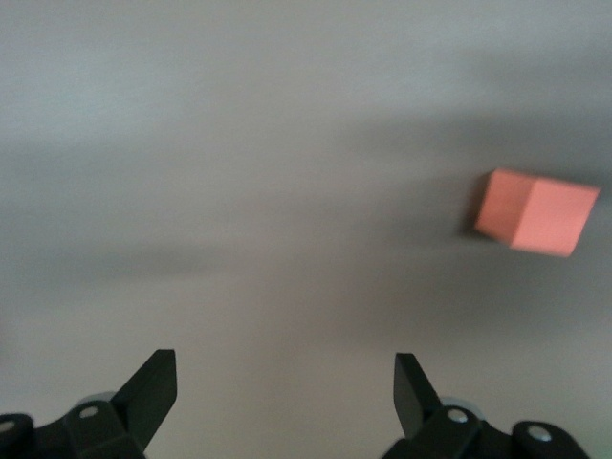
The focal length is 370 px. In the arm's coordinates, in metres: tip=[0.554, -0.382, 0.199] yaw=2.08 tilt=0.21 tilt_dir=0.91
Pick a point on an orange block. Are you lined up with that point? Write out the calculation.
Orange block: at (536, 214)
Going straight down, the gripper lands at: (281, 240)
Offset right in the image ≈ 0.212 m
Offset up in the image ≈ 0.034 m
Image right, in the arm's axes = (cos(yaw), sin(yaw)) = (cos(2.08), sin(2.08)) = (-0.487, 0.873)
Image up, in the arm's axes = (-sin(yaw), cos(yaw)) = (-0.873, -0.487)
Move = offset right × image right + offset up × image up = 0.212 × (-0.487, 0.873) + 0.034 × (-0.873, -0.487) = (-0.133, 0.169) m
Goal = tip + move = (0.554, -0.382) + (-0.133, 0.169) = (0.421, -0.213) m
Distance to move = √((-0.133)² + 0.169²) = 0.215 m
Lined up (within 0.02 m)? 0.215 ≥ 0.02, so no
